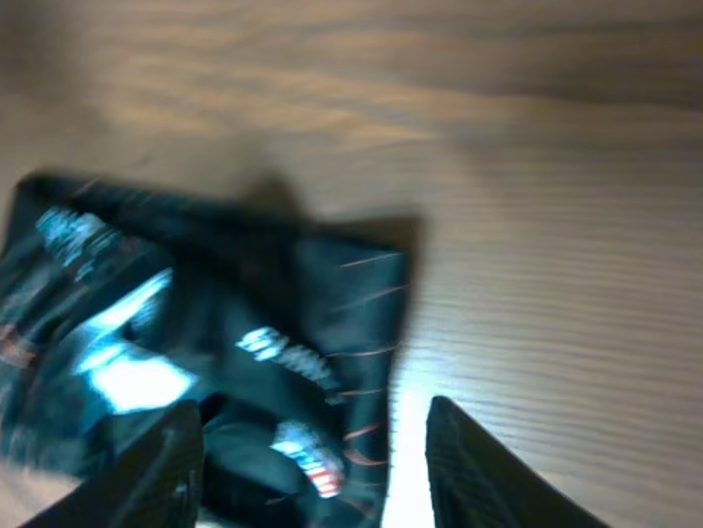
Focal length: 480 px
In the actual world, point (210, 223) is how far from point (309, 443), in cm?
Around 12.0 cm
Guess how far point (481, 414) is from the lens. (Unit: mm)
Around 226 mm
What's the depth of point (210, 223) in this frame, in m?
Around 0.244 m
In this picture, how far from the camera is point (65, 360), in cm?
Around 24.1 cm
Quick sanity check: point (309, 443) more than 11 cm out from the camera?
Yes
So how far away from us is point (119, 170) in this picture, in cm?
Around 25.8 cm
